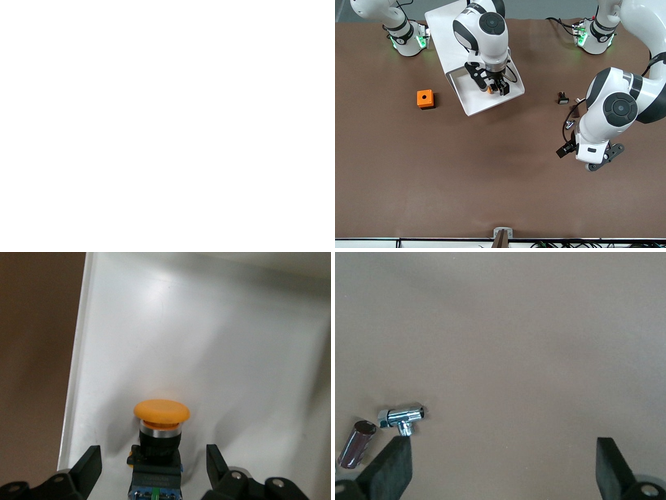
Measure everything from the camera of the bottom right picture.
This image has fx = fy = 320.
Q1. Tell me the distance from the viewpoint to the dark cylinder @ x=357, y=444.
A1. 42.6 cm

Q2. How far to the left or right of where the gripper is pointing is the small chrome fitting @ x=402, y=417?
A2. 15.3 cm to the left

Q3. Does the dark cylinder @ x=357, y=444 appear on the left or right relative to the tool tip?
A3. left

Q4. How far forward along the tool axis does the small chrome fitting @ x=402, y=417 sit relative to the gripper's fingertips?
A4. 25.3 cm

